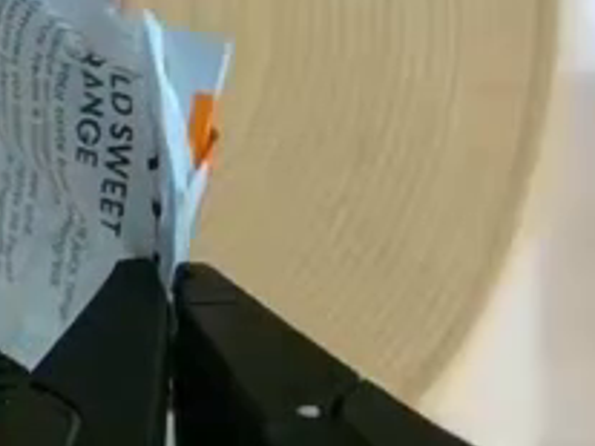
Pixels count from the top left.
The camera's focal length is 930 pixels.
Input: Estimate how far from the lens the spot at <173, 211> is.
Output: 4.1 inches
Input: the depth at the spot at <458, 312>?
Output: 12.6 inches
Input: Distance from camera to the spot at <165, 151>: does it exceed 2.4 inches?
Output: Yes
Input: So how far is the spot at <458, 312> from the spot at <156, 7>?
Output: 5.5 inches
Input: Say the depth of the spot at <458, 358>.
Output: 12.8 inches
Input: From this vantage point, how far off is the spot at <283, 197>?
Output: 11.1 inches
